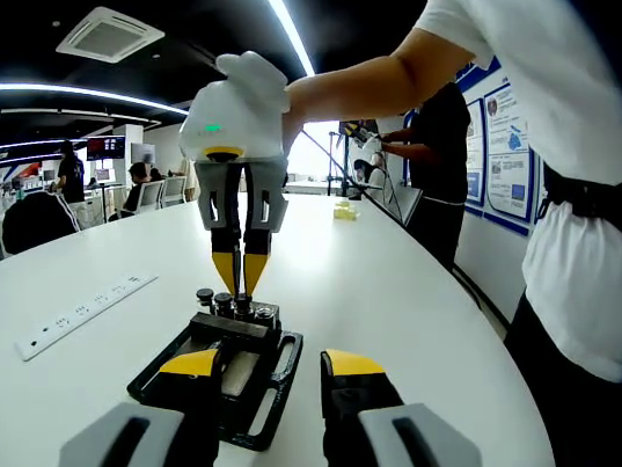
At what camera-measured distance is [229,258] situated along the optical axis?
0.215 meters

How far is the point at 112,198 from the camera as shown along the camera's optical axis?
4.424 m

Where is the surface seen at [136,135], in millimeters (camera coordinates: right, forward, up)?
(-5030, 5388, 3006)

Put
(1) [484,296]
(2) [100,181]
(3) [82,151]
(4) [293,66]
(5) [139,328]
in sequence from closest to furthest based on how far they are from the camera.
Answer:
(5) [139,328] < (1) [484,296] < (2) [100,181] < (4) [293,66] < (3) [82,151]

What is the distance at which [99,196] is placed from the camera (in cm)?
232.9

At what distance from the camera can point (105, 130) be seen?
4.923m

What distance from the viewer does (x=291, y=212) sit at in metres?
1.091

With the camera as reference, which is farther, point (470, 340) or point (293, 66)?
point (293, 66)

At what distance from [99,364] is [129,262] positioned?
0.327m

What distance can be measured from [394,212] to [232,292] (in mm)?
1125

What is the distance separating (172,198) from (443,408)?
12.123ft

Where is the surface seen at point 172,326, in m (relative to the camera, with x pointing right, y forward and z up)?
(-0.171, 0.253, -0.117)

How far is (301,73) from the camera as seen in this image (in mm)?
4015

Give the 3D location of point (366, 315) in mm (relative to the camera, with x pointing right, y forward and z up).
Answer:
(80, 321, -113)

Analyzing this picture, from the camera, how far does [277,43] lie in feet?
9.577

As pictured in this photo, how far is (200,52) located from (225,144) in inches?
164.24

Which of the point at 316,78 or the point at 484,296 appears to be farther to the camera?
the point at 484,296

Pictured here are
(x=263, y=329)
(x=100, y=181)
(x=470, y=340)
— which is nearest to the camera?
(x=263, y=329)

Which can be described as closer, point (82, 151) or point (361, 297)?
point (361, 297)

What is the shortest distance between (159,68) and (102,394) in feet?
15.686

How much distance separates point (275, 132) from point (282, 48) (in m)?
4.106

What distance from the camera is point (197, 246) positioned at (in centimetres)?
56.7

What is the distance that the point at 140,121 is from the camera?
17.447ft
